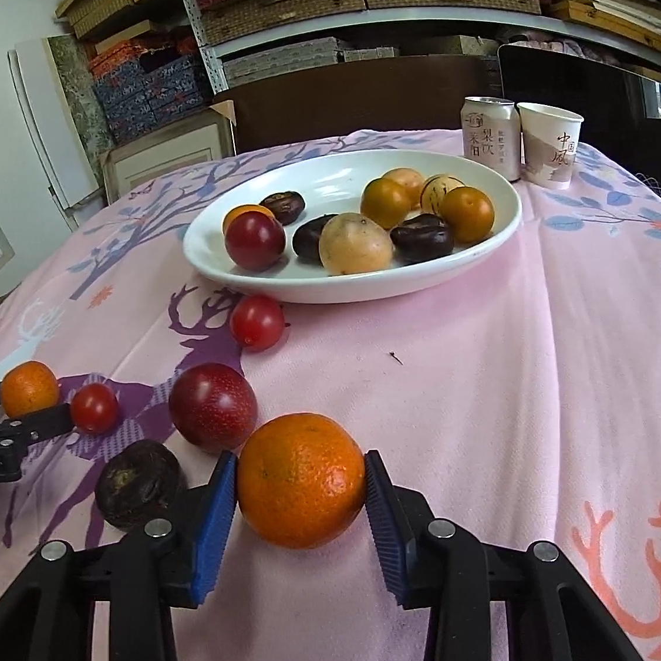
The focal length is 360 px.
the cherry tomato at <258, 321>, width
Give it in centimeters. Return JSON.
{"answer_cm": 2.9}
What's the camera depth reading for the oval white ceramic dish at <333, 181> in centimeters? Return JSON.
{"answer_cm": 33.3}
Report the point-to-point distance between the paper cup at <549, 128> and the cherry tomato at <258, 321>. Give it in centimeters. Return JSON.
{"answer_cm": 32.8}
